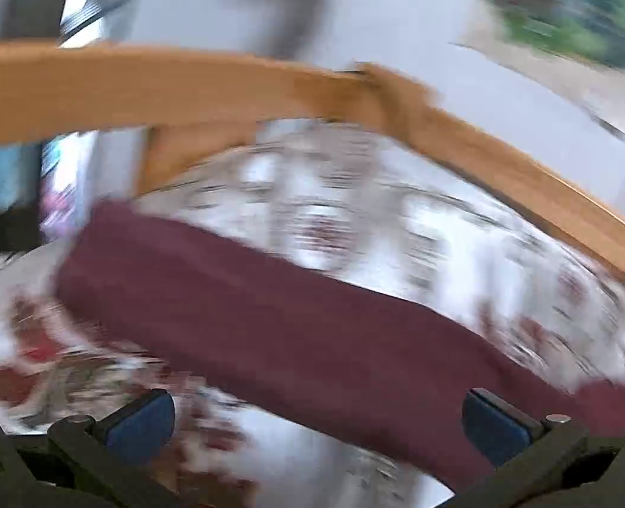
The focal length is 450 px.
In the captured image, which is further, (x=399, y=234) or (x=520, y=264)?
(x=520, y=264)

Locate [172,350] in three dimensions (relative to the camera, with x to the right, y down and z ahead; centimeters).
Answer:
(-7.3, 5.0, 22.1)

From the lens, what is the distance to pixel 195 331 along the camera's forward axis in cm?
23.1

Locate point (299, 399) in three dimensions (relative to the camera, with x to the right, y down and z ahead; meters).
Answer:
(-0.007, 0.076, 0.228)

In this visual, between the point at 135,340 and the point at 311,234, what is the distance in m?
0.17

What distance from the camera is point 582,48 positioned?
1.533 ft

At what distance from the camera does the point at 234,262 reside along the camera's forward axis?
0.897 feet

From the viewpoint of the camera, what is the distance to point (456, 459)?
0.802 ft

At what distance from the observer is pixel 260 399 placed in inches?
8.80

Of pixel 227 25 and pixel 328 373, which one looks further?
pixel 227 25

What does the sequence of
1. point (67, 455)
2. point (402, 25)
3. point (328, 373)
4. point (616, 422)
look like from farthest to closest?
point (402, 25), point (616, 422), point (328, 373), point (67, 455)

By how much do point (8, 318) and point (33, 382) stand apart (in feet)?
0.15

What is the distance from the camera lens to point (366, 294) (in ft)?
0.96

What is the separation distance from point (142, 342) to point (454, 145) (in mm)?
461

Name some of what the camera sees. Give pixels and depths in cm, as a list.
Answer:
- outstretched maroon sleeve (290, 328): 25.5 cm
- rail (87, 83): 24.0 cm

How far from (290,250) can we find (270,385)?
12.6cm

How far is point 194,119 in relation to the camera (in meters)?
0.36

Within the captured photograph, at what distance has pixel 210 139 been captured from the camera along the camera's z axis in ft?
1.28
